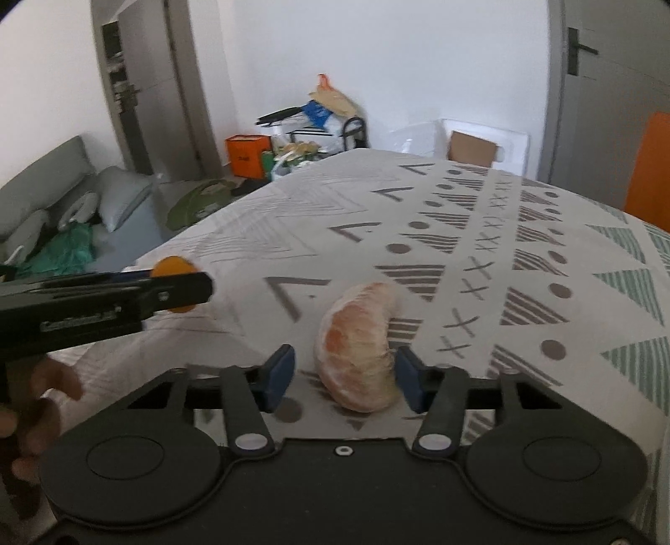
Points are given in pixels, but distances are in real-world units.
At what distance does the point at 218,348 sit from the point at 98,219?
5.439 ft

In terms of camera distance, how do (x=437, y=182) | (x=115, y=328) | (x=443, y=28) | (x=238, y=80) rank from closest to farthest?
1. (x=115, y=328)
2. (x=437, y=182)
3. (x=443, y=28)
4. (x=238, y=80)

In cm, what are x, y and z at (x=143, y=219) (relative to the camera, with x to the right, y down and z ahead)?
(-99.7, -28.5, 129.6)

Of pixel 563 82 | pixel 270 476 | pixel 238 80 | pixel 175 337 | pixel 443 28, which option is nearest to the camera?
pixel 270 476

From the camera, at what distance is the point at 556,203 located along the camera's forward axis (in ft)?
0.927

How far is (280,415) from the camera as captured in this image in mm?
147

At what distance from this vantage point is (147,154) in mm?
2524

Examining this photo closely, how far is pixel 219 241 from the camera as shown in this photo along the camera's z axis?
0.278 metres

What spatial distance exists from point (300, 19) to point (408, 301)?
2024 mm

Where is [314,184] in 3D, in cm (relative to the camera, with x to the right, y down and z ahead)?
(-3.6, -11.0, 35.9)

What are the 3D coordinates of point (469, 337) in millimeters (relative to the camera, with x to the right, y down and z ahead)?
(73, 35, 172)

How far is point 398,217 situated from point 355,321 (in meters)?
0.146

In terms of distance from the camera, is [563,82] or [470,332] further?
[563,82]

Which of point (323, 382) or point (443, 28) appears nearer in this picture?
point (323, 382)

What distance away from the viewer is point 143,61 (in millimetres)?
1876

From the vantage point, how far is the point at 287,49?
160.4cm

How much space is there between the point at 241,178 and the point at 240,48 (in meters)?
1.078

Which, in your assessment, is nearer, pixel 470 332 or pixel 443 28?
pixel 470 332

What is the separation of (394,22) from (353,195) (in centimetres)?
150.8

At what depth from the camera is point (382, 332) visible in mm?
157

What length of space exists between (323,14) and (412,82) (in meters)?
0.699

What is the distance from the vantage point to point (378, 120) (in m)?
1.614

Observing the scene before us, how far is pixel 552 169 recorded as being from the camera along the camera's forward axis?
1.193 metres
